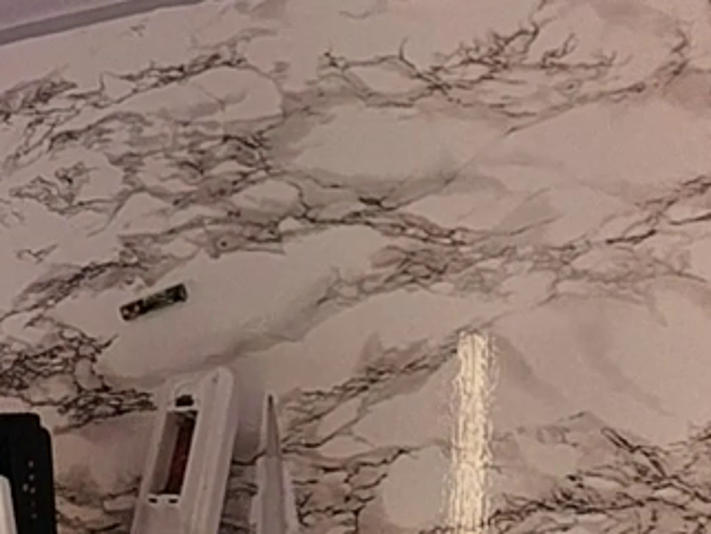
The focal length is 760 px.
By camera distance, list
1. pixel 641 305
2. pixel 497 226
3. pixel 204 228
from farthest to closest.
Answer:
1. pixel 204 228
2. pixel 497 226
3. pixel 641 305

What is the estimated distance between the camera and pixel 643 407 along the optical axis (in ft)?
1.25

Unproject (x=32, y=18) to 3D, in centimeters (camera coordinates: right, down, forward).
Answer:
(-28.5, -22.4, 61.2)

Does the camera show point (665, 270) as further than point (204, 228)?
No

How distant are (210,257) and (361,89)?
0.15 meters

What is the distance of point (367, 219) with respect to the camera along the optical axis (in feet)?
1.51

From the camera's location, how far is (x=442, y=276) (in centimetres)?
43.5

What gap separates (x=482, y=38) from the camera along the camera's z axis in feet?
1.63

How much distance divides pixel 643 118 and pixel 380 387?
9.14 inches

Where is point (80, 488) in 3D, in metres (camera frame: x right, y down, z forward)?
(-0.163, 0.135, 0.425)

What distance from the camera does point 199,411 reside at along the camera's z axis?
1.250 ft

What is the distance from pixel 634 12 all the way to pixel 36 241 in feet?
1.48

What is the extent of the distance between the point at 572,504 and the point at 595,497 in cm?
1.2

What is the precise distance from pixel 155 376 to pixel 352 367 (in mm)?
121

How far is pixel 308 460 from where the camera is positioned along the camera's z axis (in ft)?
1.34

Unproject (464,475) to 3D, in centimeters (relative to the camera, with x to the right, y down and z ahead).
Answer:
(5.8, 10.8, 38.7)

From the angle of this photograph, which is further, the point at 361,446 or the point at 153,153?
the point at 153,153

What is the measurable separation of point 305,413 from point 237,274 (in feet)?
0.33

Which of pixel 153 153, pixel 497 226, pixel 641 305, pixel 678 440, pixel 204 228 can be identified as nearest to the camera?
pixel 678 440

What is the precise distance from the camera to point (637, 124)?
449 millimetres

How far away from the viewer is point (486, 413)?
398 mm

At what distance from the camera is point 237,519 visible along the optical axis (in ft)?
1.26
